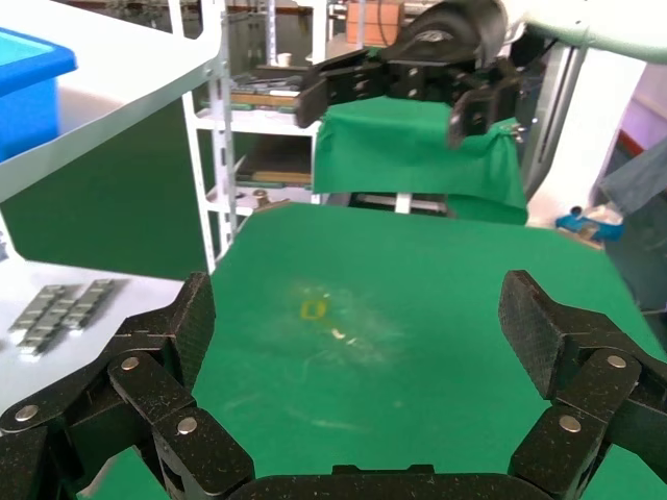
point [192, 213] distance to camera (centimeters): 221.1
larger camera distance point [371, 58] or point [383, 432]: point [383, 432]
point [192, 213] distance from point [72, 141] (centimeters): 192.8
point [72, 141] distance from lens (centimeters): 34.9
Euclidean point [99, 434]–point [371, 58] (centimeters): 32.1
